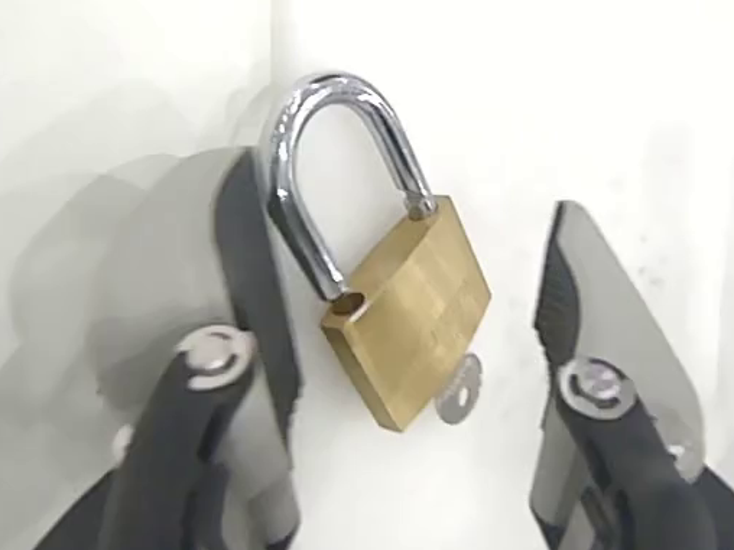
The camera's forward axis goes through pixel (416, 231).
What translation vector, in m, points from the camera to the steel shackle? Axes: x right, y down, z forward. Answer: [-0.020, -0.028, 0.141]
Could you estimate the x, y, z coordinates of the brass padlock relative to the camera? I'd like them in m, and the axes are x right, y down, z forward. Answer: [-0.005, 0.020, 0.153]
